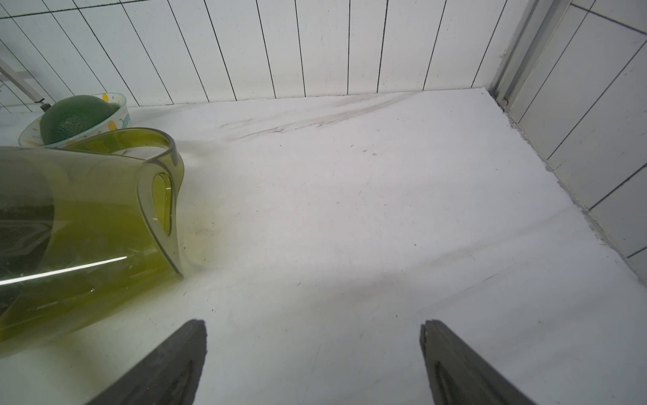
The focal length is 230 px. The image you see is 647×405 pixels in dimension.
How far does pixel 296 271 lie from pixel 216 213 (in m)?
0.11

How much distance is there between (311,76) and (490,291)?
14.83 inches

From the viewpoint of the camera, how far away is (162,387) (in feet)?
0.23

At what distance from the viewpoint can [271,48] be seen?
37.2cm

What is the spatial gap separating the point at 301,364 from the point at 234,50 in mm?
427

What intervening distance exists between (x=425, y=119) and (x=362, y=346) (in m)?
0.28

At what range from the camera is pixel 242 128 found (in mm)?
342

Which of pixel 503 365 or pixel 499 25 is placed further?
pixel 499 25

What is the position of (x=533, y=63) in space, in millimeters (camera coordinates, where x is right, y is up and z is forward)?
(306, 181, 315)

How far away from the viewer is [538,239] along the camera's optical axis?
190 mm

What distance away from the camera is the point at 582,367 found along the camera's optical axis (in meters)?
0.14

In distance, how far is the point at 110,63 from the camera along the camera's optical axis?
0.41 meters

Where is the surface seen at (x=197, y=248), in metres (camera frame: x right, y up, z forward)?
(-0.112, -0.041, 0.215)

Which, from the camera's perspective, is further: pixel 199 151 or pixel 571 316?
pixel 199 151

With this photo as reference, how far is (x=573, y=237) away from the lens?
7.44 inches

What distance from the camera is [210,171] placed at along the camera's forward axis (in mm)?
285

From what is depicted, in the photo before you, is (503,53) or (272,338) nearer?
(272,338)
